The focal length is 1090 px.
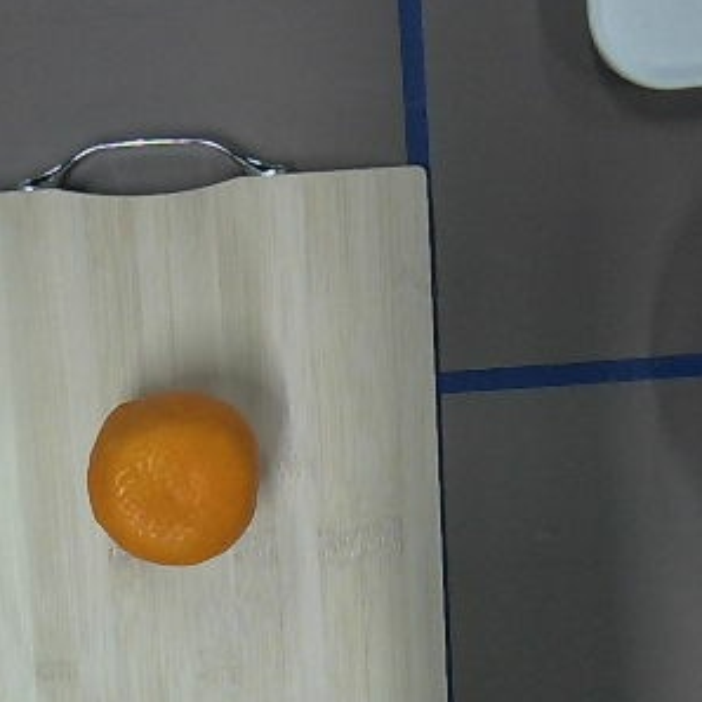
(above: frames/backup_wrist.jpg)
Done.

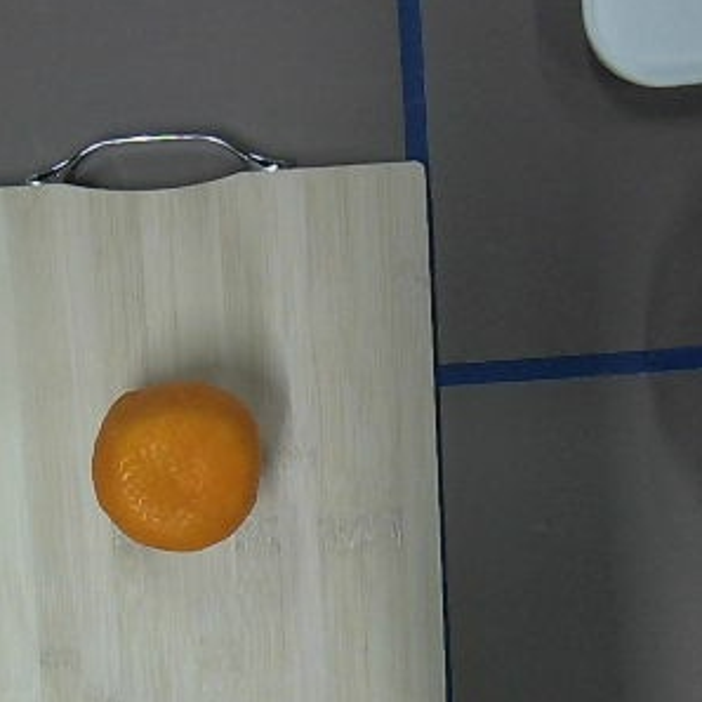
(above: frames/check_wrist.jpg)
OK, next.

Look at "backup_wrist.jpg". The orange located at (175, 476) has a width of 0.07 metres.
